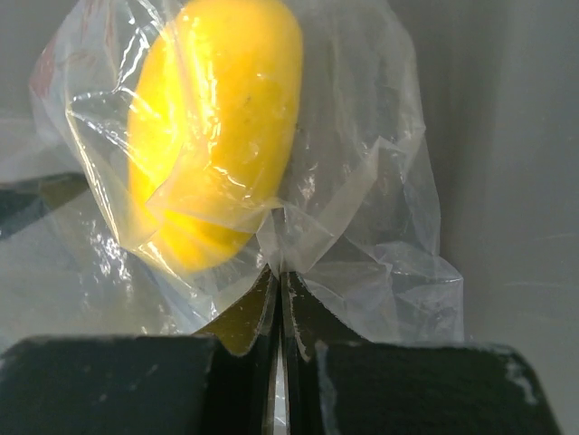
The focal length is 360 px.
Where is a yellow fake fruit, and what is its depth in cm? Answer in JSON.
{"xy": [213, 111], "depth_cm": 11.6}
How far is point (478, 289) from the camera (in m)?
0.135
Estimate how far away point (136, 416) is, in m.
0.029
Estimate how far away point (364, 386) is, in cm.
3.1
